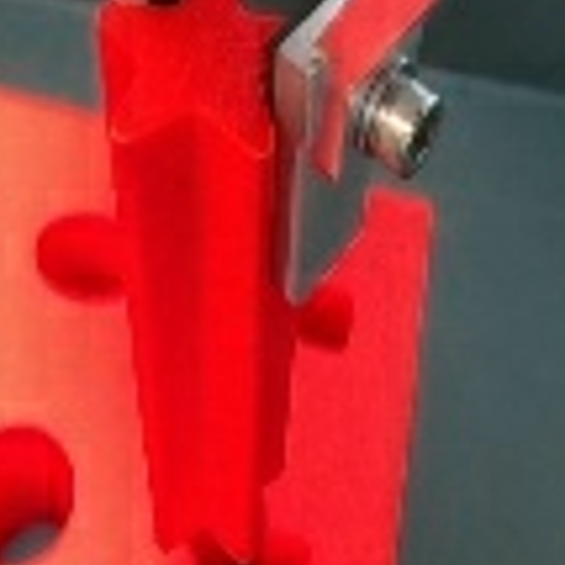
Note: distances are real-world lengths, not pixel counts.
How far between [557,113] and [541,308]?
3.45 inches

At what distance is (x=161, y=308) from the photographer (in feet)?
0.480

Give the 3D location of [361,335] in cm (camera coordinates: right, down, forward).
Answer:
(2.4, 1.3, 26.2)

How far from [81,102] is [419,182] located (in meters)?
0.153

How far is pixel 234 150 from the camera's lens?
0.126 meters

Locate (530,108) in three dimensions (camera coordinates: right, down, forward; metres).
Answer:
(0.112, -0.059, 0.392)

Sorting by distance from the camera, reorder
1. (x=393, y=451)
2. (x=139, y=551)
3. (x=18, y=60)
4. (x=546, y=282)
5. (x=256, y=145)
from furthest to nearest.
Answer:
(x=18, y=60), (x=546, y=282), (x=393, y=451), (x=139, y=551), (x=256, y=145)

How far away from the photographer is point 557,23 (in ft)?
1.231

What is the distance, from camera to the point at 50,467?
245 mm

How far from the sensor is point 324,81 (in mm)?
117

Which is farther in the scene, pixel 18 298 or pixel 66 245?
pixel 66 245

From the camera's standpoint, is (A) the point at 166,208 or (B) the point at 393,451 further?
(B) the point at 393,451

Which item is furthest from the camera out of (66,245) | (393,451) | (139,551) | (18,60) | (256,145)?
(18,60)

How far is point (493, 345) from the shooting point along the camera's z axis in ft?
1.070

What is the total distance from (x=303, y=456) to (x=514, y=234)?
0.155m

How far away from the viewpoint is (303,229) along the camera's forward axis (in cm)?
13.4

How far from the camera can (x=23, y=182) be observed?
0.280 m

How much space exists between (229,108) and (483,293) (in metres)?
0.230

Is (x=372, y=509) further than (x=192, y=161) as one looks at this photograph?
Yes

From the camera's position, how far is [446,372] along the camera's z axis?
318 mm

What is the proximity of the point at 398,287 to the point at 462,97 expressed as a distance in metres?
0.144

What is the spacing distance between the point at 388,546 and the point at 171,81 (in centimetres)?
13.5

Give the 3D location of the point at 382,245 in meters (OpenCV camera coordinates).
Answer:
(0.033, -0.009, 0.280)
